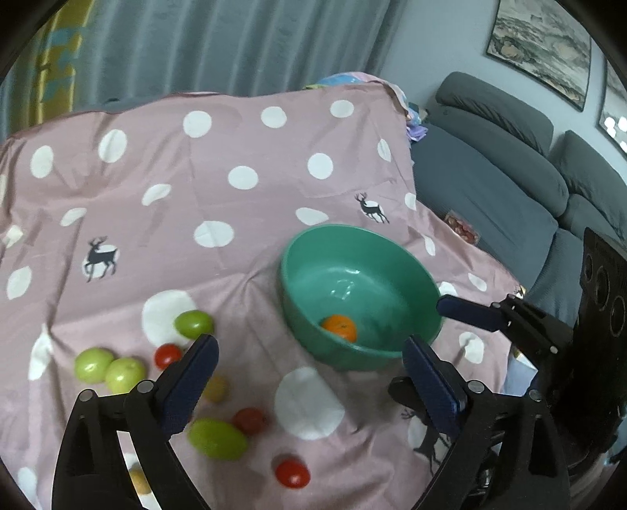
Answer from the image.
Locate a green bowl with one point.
(376, 255)

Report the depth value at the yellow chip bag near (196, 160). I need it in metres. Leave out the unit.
not in view

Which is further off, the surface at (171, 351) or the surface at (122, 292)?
surface at (122, 292)

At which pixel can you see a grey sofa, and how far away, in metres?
(502, 188), 0.60 m

